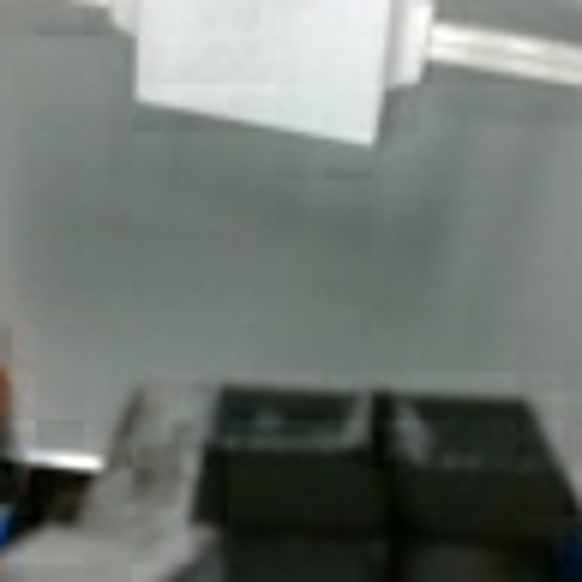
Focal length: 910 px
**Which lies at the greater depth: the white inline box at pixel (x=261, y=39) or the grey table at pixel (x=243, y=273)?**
grey table

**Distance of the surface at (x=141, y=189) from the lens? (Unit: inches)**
7.7

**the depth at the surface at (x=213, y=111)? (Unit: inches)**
6.4

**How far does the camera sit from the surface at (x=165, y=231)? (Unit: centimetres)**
20.0

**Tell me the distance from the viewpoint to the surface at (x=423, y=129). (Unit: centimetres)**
18.8

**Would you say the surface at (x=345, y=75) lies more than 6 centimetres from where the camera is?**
yep

